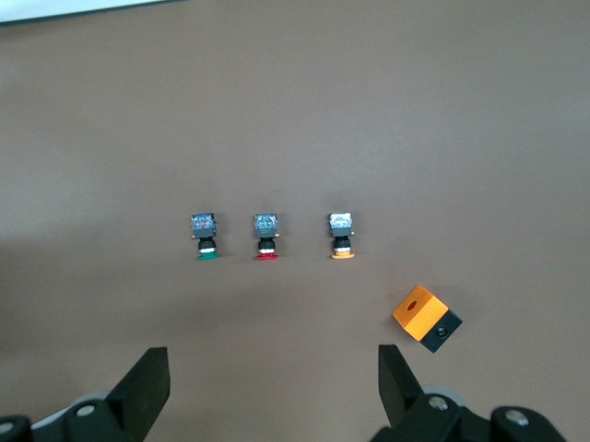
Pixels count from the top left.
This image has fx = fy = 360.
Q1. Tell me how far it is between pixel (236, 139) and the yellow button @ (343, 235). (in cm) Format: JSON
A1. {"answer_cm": 24.7}

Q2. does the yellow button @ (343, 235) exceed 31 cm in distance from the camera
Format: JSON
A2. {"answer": true}

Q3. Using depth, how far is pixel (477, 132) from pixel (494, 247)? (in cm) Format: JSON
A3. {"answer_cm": 20.5}

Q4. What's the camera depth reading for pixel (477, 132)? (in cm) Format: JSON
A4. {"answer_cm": 61.3}

